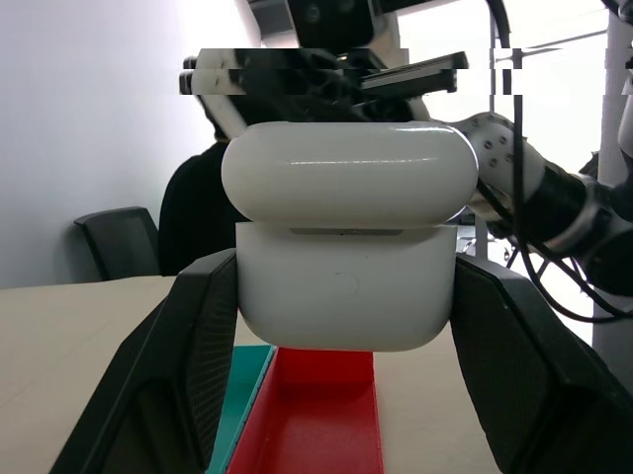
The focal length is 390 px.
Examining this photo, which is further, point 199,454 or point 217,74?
point 217,74

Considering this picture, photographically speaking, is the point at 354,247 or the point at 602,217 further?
the point at 602,217

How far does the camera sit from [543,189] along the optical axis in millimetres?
268

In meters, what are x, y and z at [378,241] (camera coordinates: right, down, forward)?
(0.014, 0.001, 0.086)

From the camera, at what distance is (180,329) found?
65 millimetres

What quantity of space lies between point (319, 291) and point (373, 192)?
2.6cm

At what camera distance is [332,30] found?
0.617ft

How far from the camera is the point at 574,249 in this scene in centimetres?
28.8

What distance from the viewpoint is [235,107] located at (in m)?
0.137

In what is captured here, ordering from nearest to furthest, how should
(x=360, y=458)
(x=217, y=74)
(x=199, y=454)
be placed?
(x=199, y=454) → (x=217, y=74) → (x=360, y=458)

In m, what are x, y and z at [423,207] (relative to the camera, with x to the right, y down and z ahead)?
(0.022, -0.006, 0.078)

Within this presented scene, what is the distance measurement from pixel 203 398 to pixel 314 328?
0.030 m

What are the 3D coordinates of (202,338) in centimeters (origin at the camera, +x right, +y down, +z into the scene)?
(-2.0, 1.7, 6.7)

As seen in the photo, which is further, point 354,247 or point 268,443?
point 268,443

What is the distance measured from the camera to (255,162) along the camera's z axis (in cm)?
8.0

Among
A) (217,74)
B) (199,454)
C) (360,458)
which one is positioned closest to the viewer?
(199,454)

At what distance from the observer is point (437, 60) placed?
0.494ft

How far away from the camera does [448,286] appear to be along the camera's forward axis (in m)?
0.087

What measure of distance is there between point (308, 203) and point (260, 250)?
0.017m

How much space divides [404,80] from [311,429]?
24.9 cm

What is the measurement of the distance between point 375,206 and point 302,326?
32 millimetres

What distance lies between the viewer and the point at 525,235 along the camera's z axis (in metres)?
0.282
